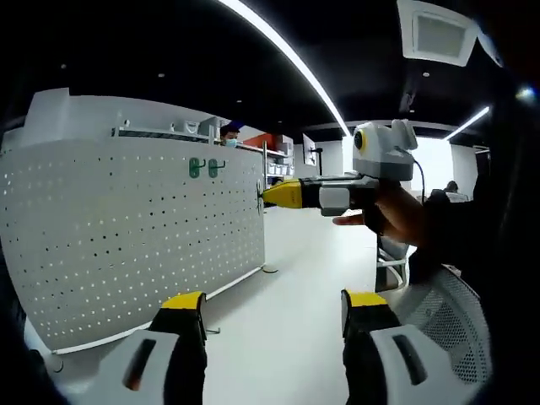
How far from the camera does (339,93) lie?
293.9cm

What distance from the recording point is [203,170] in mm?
368

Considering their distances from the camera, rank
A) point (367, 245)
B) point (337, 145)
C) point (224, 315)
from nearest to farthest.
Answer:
point (224, 315)
point (367, 245)
point (337, 145)

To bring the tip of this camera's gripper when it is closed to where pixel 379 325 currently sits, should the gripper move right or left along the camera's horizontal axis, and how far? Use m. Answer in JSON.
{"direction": "right", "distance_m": 0.052}

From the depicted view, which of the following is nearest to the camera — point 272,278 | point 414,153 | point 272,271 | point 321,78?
point 272,278

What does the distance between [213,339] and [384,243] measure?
4.348 feet

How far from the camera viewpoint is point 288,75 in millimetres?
2453

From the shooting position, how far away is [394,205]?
0.164 m

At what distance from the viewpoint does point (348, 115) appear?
3.903 meters

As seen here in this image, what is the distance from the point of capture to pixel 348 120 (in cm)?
418.9

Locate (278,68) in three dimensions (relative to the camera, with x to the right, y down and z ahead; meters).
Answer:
(0.101, -2.277, 2.248)

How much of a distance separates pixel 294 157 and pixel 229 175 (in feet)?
17.475

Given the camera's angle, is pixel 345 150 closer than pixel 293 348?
No

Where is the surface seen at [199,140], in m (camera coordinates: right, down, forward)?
(-1.195, -1.133, 2.637)

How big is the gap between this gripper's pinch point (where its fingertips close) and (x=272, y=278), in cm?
41.1

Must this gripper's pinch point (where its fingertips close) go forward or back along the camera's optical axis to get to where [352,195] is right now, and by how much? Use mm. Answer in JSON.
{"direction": "forward", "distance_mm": 45}

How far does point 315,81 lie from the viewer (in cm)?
215.4

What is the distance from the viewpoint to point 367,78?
2.254 m

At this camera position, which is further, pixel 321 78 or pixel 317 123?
pixel 317 123

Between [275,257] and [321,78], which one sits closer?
[275,257]

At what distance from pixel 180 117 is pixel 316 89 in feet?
7.842

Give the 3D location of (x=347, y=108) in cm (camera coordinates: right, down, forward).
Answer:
(183.1, -244.2, 356.9)

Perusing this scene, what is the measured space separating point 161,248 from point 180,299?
264 mm

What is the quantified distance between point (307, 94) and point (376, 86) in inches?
57.99

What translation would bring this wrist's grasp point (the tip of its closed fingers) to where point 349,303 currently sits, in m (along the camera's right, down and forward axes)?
(0.047, 0.003, -0.039)

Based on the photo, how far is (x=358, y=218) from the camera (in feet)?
0.833

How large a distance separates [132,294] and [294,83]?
11.854 feet
